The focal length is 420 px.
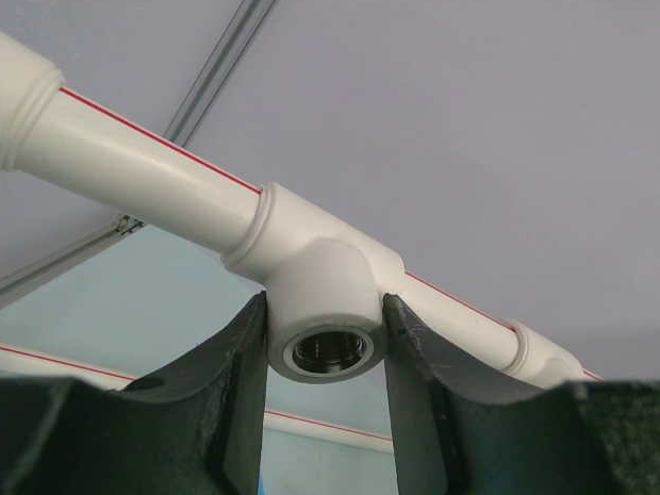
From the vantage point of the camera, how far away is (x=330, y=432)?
60.6 cm

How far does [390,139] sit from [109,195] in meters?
0.53

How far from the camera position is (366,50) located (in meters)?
0.58

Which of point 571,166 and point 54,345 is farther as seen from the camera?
point 571,166

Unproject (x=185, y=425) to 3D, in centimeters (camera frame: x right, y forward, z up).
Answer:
(-2.1, 6.0, -2.6)

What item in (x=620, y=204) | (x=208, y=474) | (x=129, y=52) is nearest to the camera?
(x=208, y=474)

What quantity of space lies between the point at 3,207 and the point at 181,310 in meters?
0.24

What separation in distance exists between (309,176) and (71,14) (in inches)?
14.13

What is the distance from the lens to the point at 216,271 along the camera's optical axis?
71.5 cm

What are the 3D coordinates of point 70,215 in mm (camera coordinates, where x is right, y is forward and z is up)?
(-362, 580, 44)

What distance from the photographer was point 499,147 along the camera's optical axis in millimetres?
595

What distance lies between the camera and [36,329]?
441mm

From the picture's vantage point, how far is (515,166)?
0.60 metres

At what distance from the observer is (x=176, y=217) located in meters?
0.13

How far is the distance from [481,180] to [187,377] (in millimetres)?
606

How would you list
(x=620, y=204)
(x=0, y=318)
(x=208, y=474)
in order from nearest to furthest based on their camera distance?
1. (x=208, y=474)
2. (x=0, y=318)
3. (x=620, y=204)

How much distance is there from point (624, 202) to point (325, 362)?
0.63 metres

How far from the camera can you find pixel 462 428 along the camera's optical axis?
0.201 feet

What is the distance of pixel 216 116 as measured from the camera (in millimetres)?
648

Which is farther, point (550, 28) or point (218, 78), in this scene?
point (218, 78)

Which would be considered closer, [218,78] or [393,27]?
[393,27]

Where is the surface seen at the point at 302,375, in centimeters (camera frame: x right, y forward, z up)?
(-0.9, 14.4, -4.4)

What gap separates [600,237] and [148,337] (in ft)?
2.15
